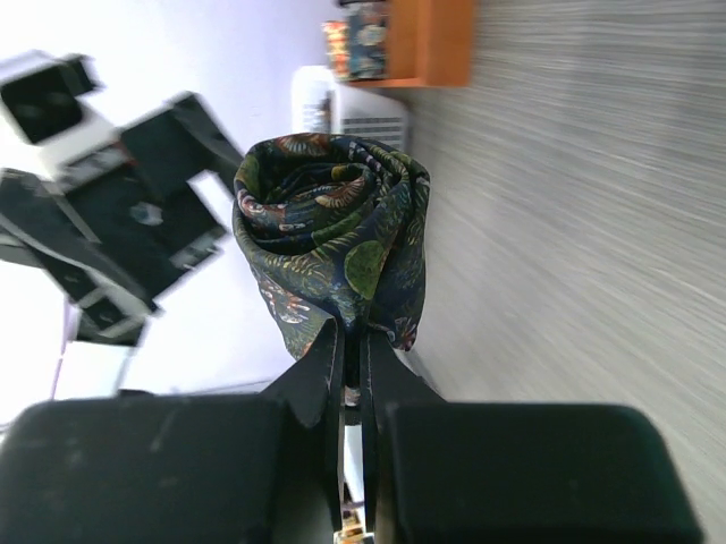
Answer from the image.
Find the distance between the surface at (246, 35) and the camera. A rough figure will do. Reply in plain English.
Looks like 66 centimeters.
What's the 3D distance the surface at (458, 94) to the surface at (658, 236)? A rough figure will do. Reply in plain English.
About 25 centimeters.
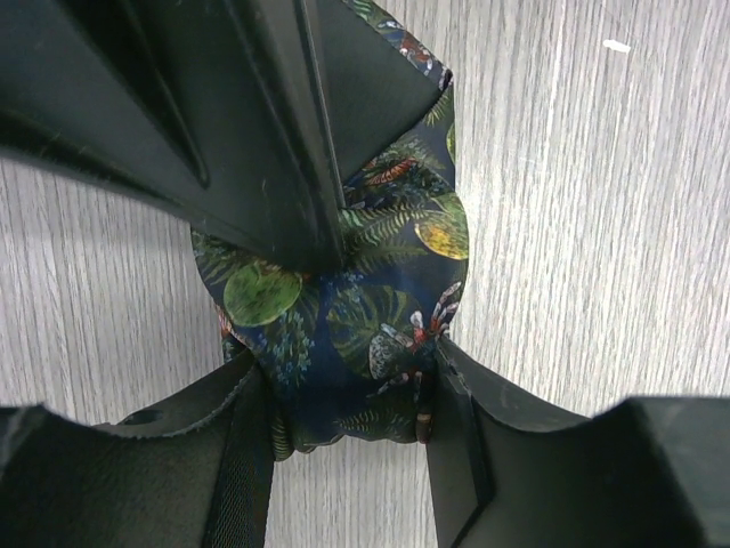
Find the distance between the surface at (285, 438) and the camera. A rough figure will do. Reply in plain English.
Looks like 12 centimeters.
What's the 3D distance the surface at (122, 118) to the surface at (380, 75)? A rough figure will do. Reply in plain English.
About 8 centimeters.
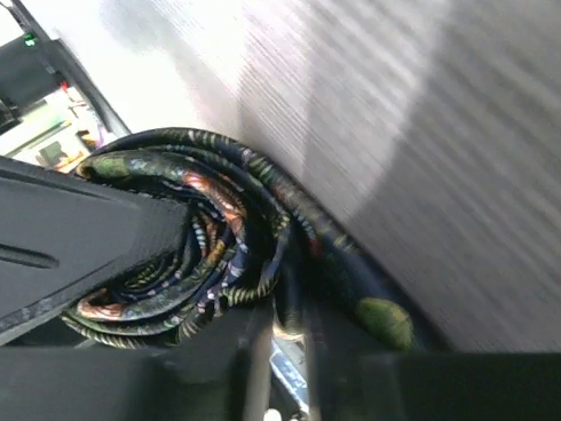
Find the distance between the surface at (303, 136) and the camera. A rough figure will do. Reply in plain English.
Looks like 9 centimeters.
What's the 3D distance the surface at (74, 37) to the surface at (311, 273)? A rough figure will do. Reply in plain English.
About 27 centimeters.
